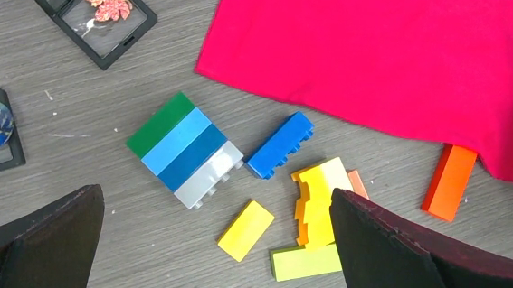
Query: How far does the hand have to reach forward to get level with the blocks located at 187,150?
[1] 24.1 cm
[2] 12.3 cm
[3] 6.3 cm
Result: [2] 12.3 cm
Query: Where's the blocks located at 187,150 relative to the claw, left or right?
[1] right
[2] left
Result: [2] left
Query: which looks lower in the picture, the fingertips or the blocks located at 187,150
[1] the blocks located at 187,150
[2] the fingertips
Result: [2] the fingertips
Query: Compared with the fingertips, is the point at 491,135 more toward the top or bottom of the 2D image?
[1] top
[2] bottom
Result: [1] top
